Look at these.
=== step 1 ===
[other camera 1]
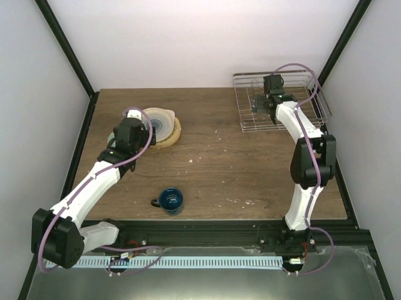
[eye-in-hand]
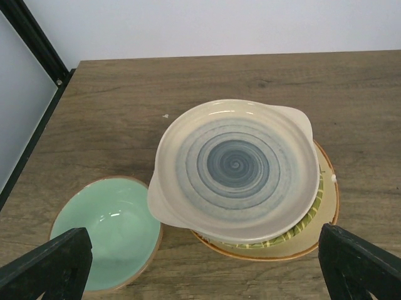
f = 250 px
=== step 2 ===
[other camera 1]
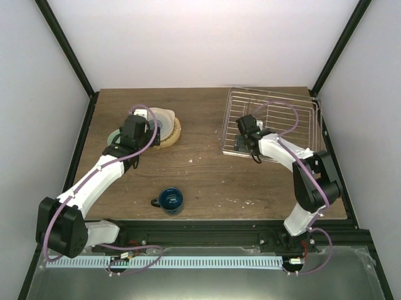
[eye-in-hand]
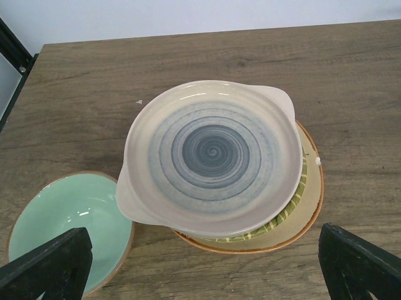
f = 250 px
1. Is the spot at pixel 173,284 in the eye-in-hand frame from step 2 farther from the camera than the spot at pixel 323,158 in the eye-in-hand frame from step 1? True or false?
False.
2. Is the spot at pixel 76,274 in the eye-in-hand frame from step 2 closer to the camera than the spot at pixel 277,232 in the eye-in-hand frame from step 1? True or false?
True.
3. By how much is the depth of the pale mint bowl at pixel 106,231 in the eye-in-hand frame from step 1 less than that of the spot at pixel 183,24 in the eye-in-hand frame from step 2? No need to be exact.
16 cm.
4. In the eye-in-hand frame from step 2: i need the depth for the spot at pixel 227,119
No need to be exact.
About 29 cm.
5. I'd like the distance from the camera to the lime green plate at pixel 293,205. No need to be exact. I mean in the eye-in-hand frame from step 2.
About 24 cm.
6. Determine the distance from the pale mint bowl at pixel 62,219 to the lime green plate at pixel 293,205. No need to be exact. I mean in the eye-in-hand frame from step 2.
About 24 cm.
